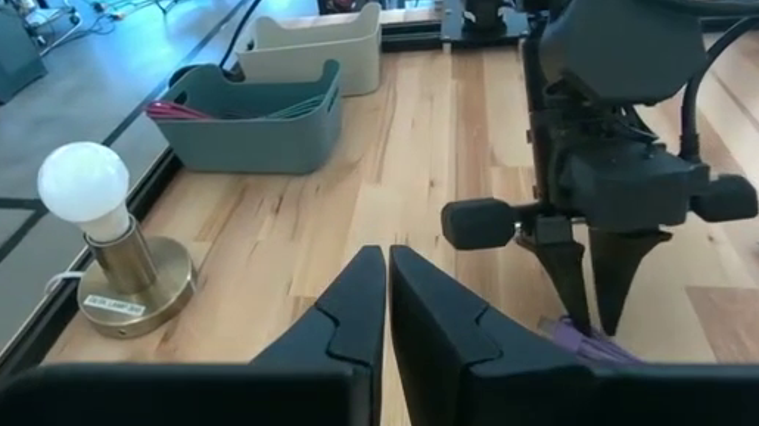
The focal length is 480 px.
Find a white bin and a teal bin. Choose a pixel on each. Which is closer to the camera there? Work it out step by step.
White bin: pixel (289, 55), depth: about 60.5 cm
Teal bin: pixel (246, 143), depth: about 51.2 cm
Depths: 51.2 < 60.5
Answer: teal bin
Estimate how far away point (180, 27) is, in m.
3.638
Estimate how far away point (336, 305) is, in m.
0.075
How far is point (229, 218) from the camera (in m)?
0.497
